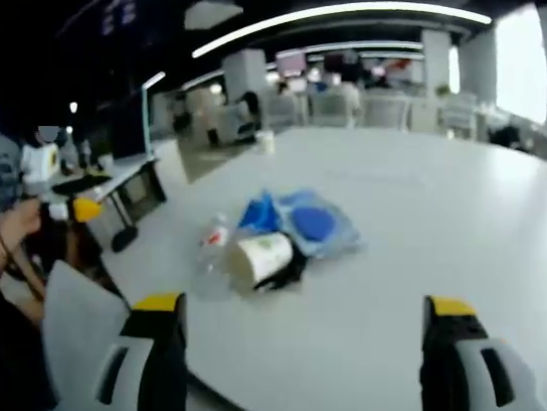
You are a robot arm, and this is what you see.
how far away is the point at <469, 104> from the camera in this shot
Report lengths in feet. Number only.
6
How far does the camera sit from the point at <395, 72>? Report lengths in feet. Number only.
13
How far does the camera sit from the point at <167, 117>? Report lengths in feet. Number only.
16
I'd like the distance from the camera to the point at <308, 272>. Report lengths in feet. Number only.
1
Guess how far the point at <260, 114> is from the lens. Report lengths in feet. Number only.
10
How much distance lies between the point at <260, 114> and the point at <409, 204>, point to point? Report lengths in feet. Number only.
10
